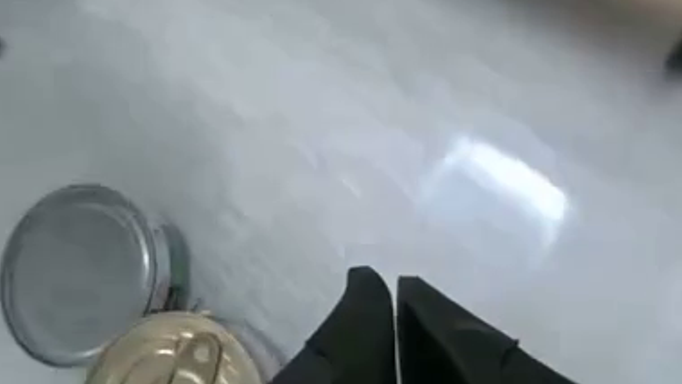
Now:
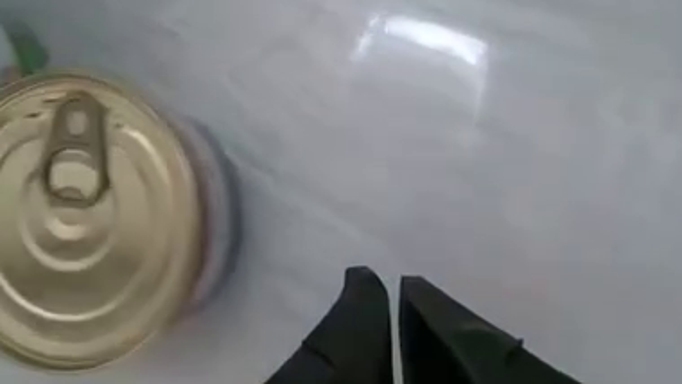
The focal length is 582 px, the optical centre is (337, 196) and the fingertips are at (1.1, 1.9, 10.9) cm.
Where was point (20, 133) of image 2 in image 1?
[160, 348]
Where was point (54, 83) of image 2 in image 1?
[192, 323]
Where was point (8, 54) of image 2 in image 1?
[167, 267]
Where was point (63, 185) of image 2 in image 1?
out of view
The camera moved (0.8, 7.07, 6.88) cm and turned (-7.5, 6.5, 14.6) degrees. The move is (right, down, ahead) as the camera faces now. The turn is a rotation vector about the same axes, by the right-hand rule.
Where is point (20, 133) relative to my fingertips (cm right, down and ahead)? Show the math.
Match in image 1: (160, 348)
Lens distortion: small
Corrected for the turn = (160, 348) rotated by (7.5, -6.5, -14.6) degrees = (128, 322)
Disparity in y = 322 - 133 = 189 px
Pixels from centre = 322 - 196 = 126 px
Depth = (focal length · move down - pixels from centre · move ahead) / disparity = (582 · 7.07 - 126 · 6.88) / 189 = (4114.74 - 866.88) / 189 = 3247.86 / 189 = 17.2 cm
Right of the camera = (x - centre x) · depth / focal length = (20 - 337) · 17.2 / 582 = -9.4 cm
Down from the camera = (y - centre y) · depth / focal length = (133 - 196) · 17.2 / 582 = -1.9 cm
Offset = (right, down, depth) - fingertips = (-9.4, -1.9, 17.2) - (1.1, 1.9, 10.9) = (-10.5, -3.8, 6.3) cm
Would closing now pinch that exact spot? no
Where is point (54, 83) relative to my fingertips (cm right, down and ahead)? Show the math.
Match in image 1: (192, 323)
Lens distortion: small
Corrected for the turn = (192, 323) rotated by (7.5, -6.5, -14.6) degrees = (153, 289)
Disparity in y = 289 - 83 = 206 px
Pixels from centre = 289 - 196 = 93 px
Depth = (focal length · move down - pixels from centre · move ahead) / disparity = (582 · 7.07 - 93 · 6.88) / 206 = (4114.74 - 639.84) / 206 = 3474.9 / 206 = 16.9 cm
Right of the camera = (x - centre x) · depth / focal length = (54 - 337) · 16.9 / 582 = -8.2 cm
Down from the camera = (y - centre y) · depth / focal length = (83 - 196) · 16.9 / 582 = -3.3 cm
Offset = (right, down, depth) - fingertips = (-8.2, -3.3, 16.9) - (1.1, 1.9, 10.9) = (-9.3, -5.2, 6.0) cm
Would closing now pinch that exact spot? no
